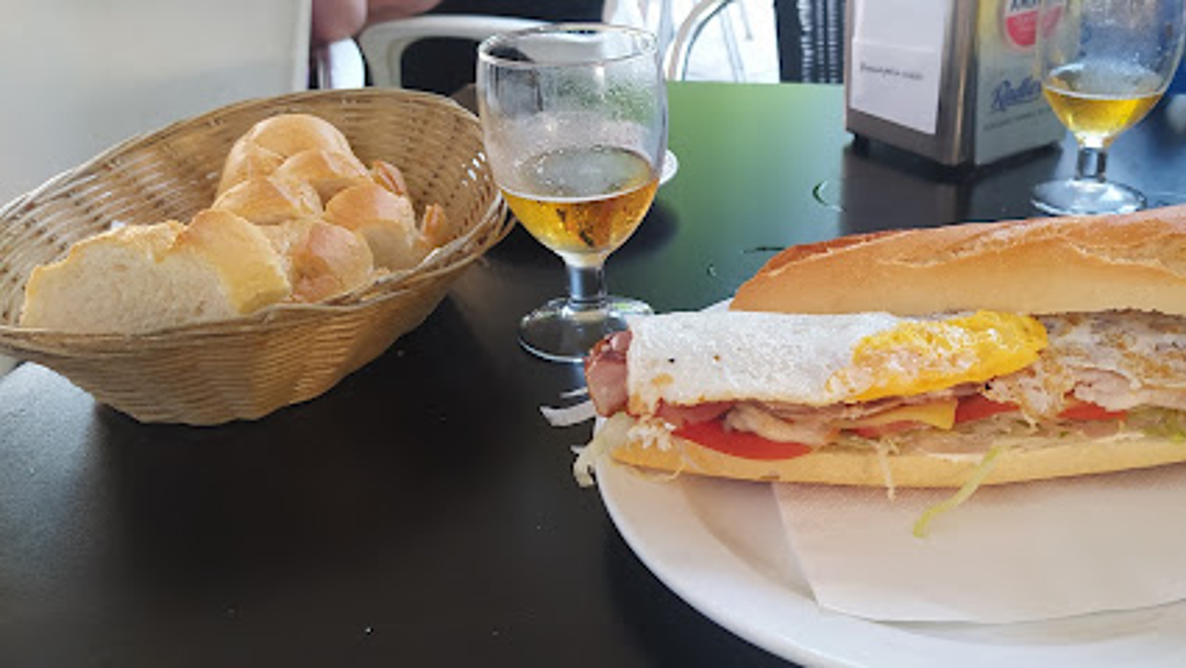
Depth reading at the tomato slice near column 739, row 441?
A) 103.6 centimetres
B) 212.6 centimetres
C) 50.5 centimetres
D) 24.6 centimetres
Answer: C
Depth reading at the glass of beer near column 574, row 160?
A) 14.2 centimetres
B) 117.5 centimetres
C) 28.7 centimetres
D) 58.1 centimetres
Answer: D
Depth reading at the paper napkin?
A) 48.5 centimetres
B) 93.4 centimetres
C) 25.2 centimetres
D) 179.6 centimetres
Answer: A
Depth reading at the baguette sandwich near column 1014, row 346?
A) 103.8 centimetres
B) 51.1 centimetres
Answer: B
Depth reading at the fried egg near column 819, row 357?
A) 17.5 centimetres
B) 85.0 centimetres
C) 50.2 centimetres
D) 29.6 centimetres
Answer: C
Depth reading at the spot at column 221, row 496?
A) 238.8 centimetres
B) 51.7 centimetres
C) 24.0 centimetres
D) 111.1 centimetres
Answer: B
